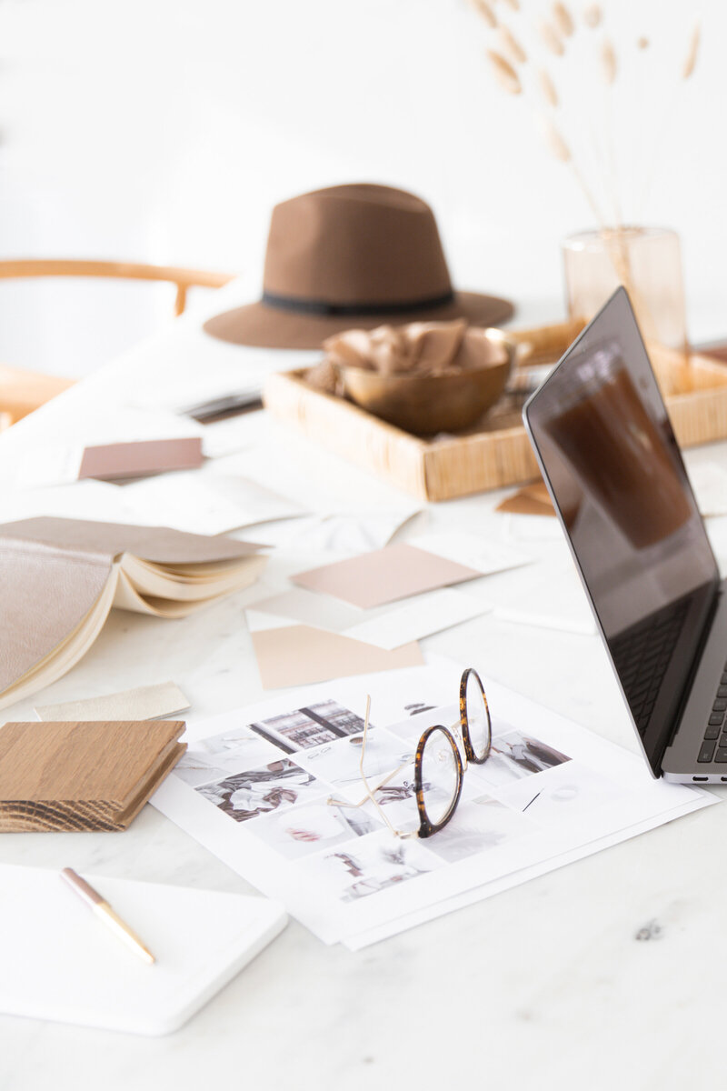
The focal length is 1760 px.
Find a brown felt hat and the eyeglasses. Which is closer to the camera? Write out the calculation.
Brown felt hat: pixel (353, 271), depth: about 210.3 cm
Eyeglasses: pixel (435, 763), depth: about 108.5 cm
Comparison: 108.5 < 210.3
Closer to the camera: eyeglasses
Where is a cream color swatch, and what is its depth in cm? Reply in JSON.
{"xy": [321, 655], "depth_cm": 125.5}
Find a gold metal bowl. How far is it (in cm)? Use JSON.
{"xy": [435, 392], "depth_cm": 161.8}
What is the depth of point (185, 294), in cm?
268.5
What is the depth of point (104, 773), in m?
1.09
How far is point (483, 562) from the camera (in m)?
1.40
